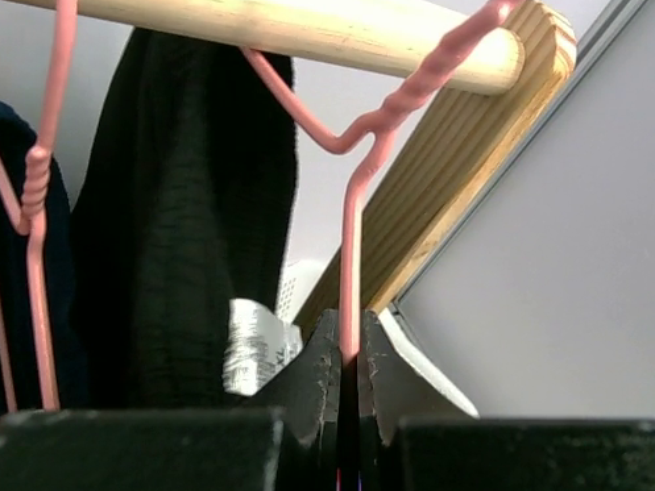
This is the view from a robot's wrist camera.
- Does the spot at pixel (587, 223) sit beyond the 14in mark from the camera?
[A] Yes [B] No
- [A]
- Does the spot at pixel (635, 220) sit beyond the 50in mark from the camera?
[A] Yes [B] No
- [B]
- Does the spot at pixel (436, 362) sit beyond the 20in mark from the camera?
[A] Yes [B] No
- [A]
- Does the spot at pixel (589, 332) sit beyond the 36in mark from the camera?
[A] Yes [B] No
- [B]
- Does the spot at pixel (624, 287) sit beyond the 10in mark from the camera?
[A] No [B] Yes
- [B]
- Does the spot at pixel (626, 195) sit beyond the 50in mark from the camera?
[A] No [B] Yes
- [A]
